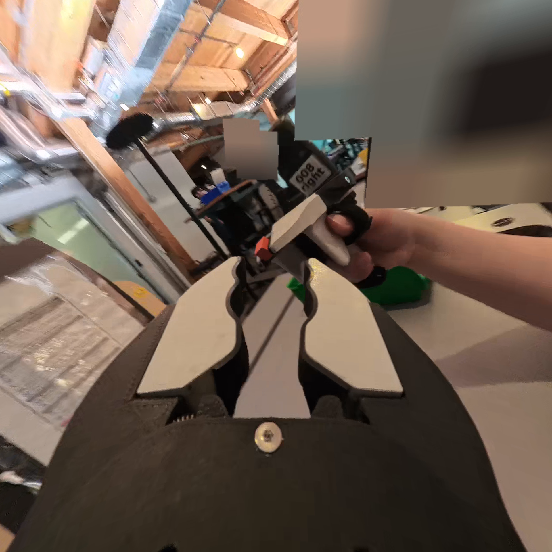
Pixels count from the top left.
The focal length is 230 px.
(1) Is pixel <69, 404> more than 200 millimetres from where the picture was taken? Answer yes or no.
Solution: yes
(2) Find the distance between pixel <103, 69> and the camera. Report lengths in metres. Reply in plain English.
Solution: Pixel <103, 69> sits 2.118 metres from the camera.
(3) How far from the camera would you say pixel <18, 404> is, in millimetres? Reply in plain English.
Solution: Relative to the camera, pixel <18, 404> sits at a depth of 313 millimetres.
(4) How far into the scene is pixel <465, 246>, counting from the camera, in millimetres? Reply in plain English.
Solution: Pixel <465, 246> is at a depth of 238 millimetres.
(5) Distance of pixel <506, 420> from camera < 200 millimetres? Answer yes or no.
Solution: no
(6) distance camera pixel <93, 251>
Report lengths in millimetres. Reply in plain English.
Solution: Measured from the camera, pixel <93, 251> is 3951 millimetres away.
